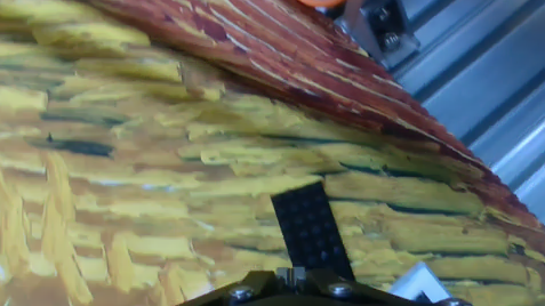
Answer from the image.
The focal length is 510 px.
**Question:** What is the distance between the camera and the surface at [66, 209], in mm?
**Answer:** Roughly 295 millimetres

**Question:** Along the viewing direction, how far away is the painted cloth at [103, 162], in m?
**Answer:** Roughly 0.298 metres

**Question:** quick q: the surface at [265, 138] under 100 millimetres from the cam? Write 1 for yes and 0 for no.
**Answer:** 0

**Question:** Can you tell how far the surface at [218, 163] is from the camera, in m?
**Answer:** Roughly 0.297 metres

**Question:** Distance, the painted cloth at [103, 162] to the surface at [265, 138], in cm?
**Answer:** Roughly 9.3 centimetres

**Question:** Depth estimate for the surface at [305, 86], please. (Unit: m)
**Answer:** Roughly 0.304 metres

